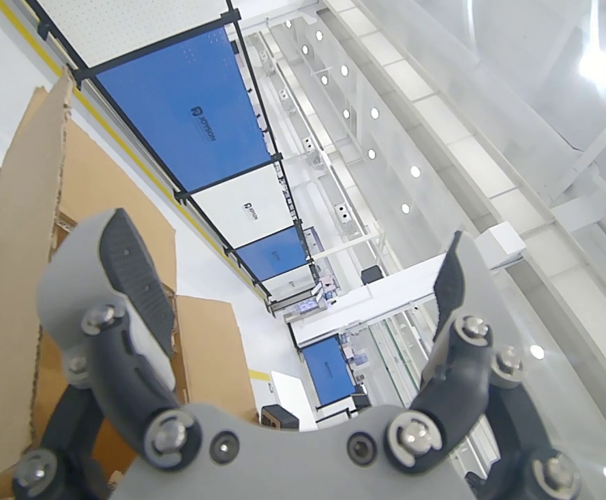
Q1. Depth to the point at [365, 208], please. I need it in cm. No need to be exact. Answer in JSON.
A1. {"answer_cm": 732}

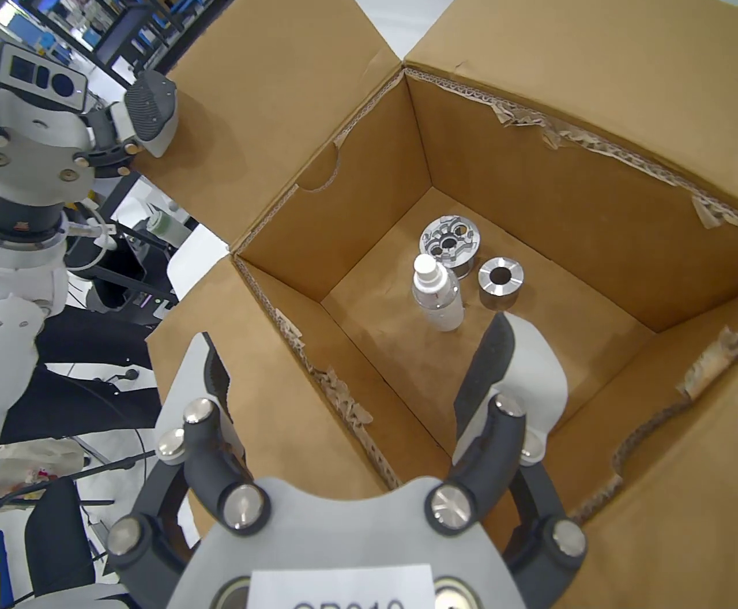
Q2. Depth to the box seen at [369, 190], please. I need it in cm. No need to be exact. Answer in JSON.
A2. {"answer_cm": 32}

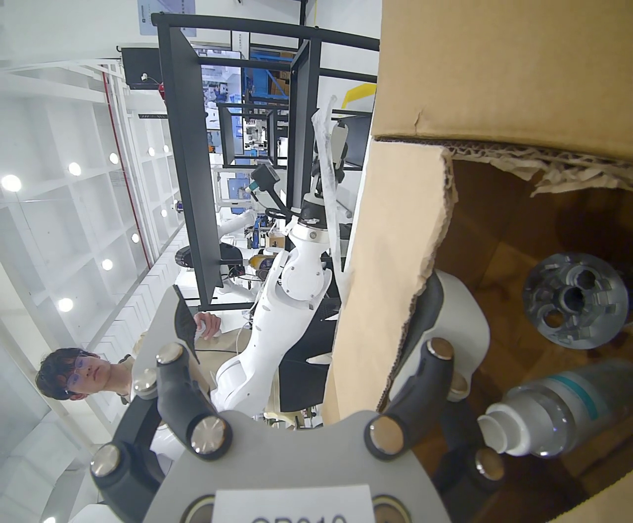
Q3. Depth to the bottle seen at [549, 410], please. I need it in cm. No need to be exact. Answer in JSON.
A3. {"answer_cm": 12}

